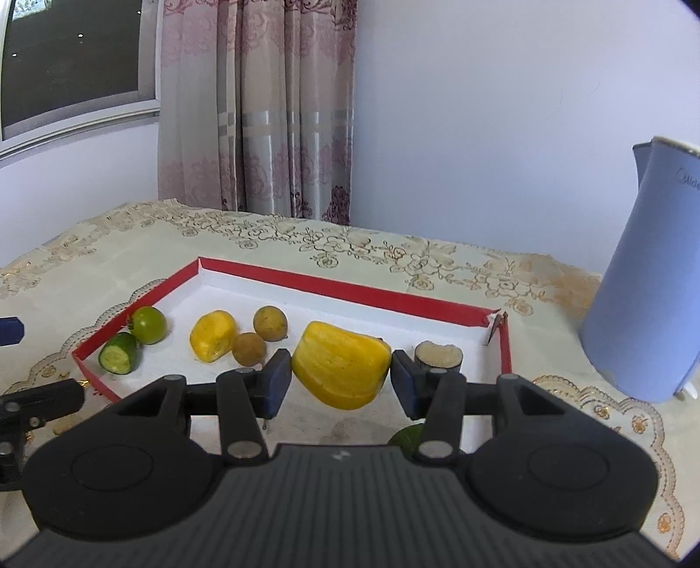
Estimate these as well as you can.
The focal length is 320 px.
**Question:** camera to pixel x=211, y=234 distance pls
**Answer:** 18.8 inches

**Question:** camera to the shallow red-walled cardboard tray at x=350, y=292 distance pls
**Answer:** 11.7 inches

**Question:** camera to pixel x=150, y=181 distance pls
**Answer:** 34.2 inches

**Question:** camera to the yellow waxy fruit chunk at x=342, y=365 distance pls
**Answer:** 5.1 inches

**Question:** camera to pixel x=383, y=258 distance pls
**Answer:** 16.4 inches

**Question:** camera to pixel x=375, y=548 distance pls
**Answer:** 1.3 inches

